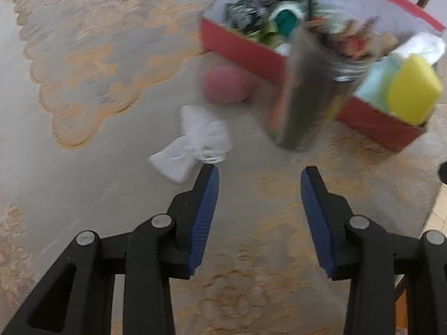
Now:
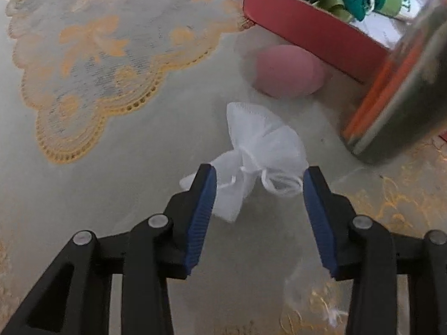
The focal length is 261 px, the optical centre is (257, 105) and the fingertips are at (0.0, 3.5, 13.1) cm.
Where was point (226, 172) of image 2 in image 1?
[177, 151]
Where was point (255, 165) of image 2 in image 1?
[195, 145]
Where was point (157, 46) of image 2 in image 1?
[139, 68]
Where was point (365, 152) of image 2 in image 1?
[284, 142]
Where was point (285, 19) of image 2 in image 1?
[228, 47]
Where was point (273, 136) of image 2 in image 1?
[209, 127]
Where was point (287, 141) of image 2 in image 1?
[218, 130]
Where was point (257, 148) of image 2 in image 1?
[197, 134]
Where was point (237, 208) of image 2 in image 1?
[183, 172]
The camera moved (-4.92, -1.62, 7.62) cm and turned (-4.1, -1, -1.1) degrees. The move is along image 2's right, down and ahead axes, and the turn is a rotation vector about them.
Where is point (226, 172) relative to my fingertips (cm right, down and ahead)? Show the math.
Same point in image 1: (177, 151)
Lens distortion: too large to triangulate
Depth by eye: about 14.7 cm
Right of the camera = (x - centre x) * depth / focal length = (226 - 257) * 14.7 / 261 = -1.7 cm
Down from the camera = (y - centre y) * depth / focal length = (172 - 105) * 14.7 / 261 = 3.8 cm
Offset = (right, down, depth) - fingertips = (-1.7, 3.8, 14.7) - (0.0, 3.5, 13.1) = (-1.7, 0.3, 1.6) cm
Between the fingers? maybe
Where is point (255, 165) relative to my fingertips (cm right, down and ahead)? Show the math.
Same point in image 1: (195, 145)
Lens distortion: small
Without the rotation = (195, 145) rotated by (4.1, 1, 1.1) degrees = (200, 125)
Shift in x = 200 - 255 = -55 px
Pixels from centre = 200 - 257 = -57 px
Depth = (focal length * move right - pixels from centre * move ahead) / shift = (261 * (-4.92) - (-57) * 7.62) / (-55) = (-1284.12 - (-434.34)) / (-55) = -849.78 / (-55) = 15.5 cm
Right of the camera = (x - centre x) * depth / focal length = (255 - 257) * 15.5 / 261 = -0.1 cm
Down from the camera = (y - centre y) * depth / focal length = (165 - 105) * 15.5 / 261 = 3.6 cm
Offset = (right, down, depth) - fingertips = (-0.1, 3.6, 15.5) - (0.0, 3.5, 13.1) = (-0.1, 0.1, 2.4) cm
Between the fingers? no
